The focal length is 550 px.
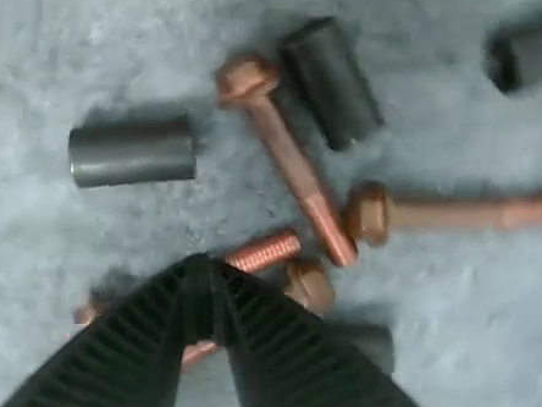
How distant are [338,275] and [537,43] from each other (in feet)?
0.30

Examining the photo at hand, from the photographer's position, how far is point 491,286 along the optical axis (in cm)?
19.9

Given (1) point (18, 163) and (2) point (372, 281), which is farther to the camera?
(2) point (372, 281)

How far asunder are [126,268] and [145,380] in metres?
0.09

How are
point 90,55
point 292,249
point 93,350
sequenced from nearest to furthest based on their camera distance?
point 93,350 → point 90,55 → point 292,249

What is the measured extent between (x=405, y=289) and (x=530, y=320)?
0.162 ft

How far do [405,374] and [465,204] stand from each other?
7.1 cm

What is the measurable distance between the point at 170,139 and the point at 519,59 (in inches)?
3.90

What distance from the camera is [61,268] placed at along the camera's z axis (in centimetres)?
17.7

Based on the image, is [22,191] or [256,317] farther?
[22,191]

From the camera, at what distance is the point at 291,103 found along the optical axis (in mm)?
167

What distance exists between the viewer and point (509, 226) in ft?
0.60

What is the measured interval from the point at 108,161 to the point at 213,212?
0.131 feet

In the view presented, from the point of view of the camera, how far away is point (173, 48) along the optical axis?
6.19 inches

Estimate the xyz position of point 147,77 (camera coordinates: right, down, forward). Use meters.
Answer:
(-0.036, -0.037, 0.159)

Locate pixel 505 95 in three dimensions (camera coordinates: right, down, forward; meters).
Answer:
(0.073, -0.033, 0.174)

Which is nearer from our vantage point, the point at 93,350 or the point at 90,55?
the point at 93,350

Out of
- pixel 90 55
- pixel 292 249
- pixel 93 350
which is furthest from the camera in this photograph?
pixel 292 249

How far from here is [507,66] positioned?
162mm

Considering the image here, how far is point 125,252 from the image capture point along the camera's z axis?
0.18 metres

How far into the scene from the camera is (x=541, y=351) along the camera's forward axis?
0.21 m

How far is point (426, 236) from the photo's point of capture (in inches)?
7.43

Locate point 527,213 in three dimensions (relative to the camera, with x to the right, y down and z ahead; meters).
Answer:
(0.082, 0.003, 0.181)
